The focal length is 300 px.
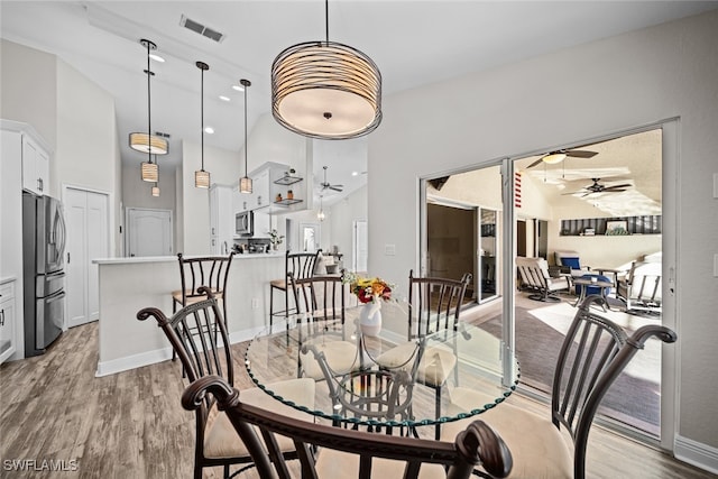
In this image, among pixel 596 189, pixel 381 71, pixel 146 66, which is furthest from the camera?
pixel 146 66

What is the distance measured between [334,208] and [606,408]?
33.9 feet

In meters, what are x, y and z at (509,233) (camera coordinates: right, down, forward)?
(1.32, -0.05, 2.65)

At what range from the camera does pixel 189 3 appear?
7.54 feet

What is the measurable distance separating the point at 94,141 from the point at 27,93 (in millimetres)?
952

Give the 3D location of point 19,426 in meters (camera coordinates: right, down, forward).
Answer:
(-2.29, 1.27, 2.05)

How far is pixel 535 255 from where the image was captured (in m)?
2.60

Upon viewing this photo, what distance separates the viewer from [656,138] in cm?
197

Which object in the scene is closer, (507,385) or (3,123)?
(507,385)

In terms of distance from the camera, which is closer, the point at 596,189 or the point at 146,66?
the point at 596,189

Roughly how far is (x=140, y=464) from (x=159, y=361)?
1631mm

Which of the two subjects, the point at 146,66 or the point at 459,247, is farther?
the point at 146,66

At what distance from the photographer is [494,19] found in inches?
85.7

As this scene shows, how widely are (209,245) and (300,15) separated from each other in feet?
19.4

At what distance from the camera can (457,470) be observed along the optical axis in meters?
0.51

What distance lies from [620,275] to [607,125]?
106 cm

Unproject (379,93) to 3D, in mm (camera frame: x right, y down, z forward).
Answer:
(115, -809, 1685)

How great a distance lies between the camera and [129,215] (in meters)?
7.73

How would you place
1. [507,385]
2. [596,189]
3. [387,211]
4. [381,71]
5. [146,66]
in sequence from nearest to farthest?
[507,385], [596,189], [381,71], [387,211], [146,66]

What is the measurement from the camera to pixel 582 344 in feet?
4.58

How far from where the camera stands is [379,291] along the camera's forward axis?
1.79m

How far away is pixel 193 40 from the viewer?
270 cm

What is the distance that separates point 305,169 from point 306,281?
10.1 feet
